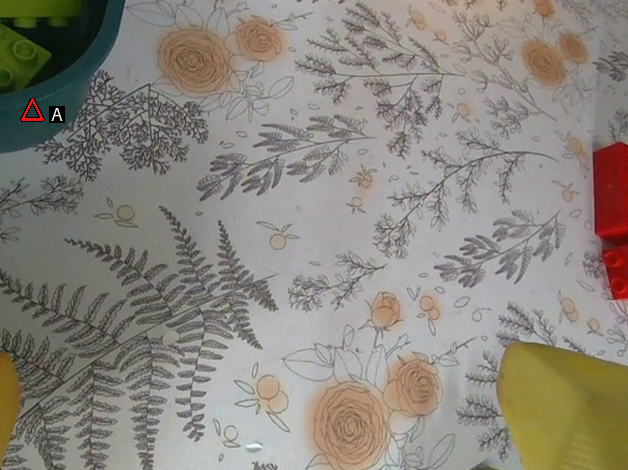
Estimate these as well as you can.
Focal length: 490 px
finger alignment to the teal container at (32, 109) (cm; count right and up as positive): (-7.3, +2.8)
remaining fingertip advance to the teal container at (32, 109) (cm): 8.6
